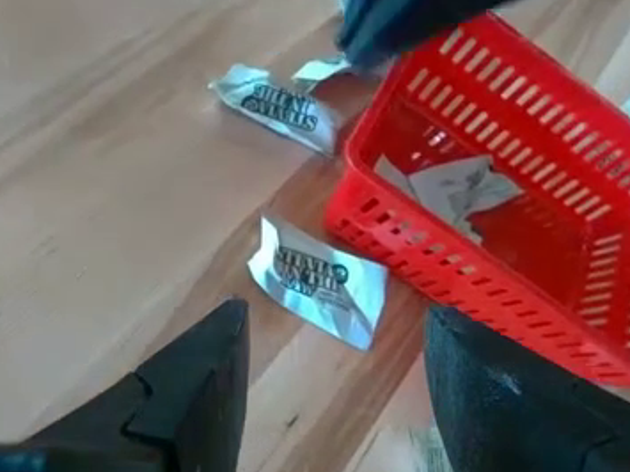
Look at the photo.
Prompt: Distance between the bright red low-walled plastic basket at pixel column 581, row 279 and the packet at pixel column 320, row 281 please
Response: The distance separating the bright red low-walled plastic basket at pixel column 581, row 279 and the packet at pixel column 320, row 281 is roughly 13.8 centimetres.

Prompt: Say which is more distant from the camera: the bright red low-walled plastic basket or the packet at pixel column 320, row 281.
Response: Of the pair the bright red low-walled plastic basket and the packet at pixel column 320, row 281, the one farther out is the bright red low-walled plastic basket.

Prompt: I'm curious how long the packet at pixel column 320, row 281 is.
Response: The longest visible dimension of the packet at pixel column 320, row 281 is 5.6 centimetres.

